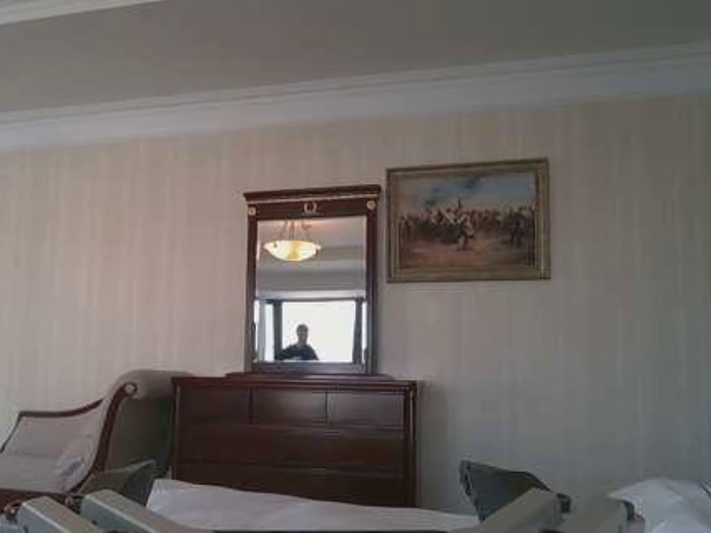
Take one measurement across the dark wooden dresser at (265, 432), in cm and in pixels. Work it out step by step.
Actual span ≈ 113.2 cm
Edge pixels: (174, 426), (416, 443)
Apparent span = √((416 - 174)² + (443 - 426)²) = 243 px
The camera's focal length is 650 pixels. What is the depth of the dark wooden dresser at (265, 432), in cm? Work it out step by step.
Distance from the camera = focal length · actual span / apparent span = 650 · 113.2 / 243 = 302.8 cm
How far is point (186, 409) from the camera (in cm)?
310.8
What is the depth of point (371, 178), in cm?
344.0
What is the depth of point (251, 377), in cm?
304.0
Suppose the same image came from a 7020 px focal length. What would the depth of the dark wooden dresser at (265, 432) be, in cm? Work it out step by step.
Distance from the camera = focal length · actual span / apparent span = 7020 · 113.2 / 243 = 3270.2 cm
